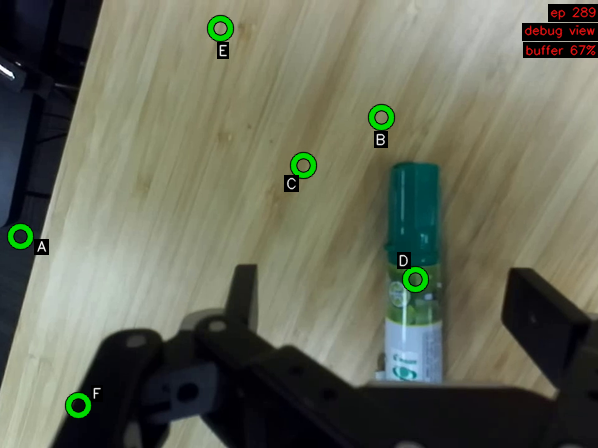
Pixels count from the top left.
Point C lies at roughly eighteen centimetres from the camera.
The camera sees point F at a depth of nine centimetres.
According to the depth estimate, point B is seventeen centimetres from the camera.
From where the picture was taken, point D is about fifteen centimetres away.
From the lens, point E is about seventeen centimetres away.
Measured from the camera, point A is one hundred twenty-six centimetres away.
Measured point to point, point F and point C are eleven centimetres apart.
